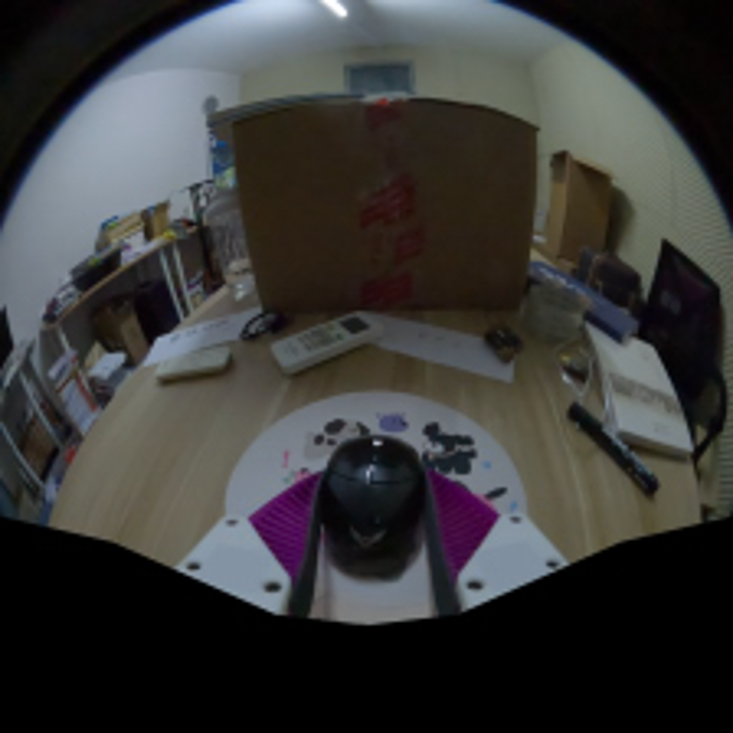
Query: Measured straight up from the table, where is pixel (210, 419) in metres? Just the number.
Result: 0.000
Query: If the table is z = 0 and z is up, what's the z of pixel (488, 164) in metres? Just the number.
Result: 0.223
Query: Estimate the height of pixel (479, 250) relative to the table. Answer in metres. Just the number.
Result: 0.095
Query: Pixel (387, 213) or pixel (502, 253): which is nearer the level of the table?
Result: pixel (502, 253)
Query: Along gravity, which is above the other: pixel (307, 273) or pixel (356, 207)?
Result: pixel (356, 207)
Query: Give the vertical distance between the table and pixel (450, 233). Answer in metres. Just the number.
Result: 0.118
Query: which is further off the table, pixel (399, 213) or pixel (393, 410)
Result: pixel (399, 213)
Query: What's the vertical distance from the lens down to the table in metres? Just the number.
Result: 0.201
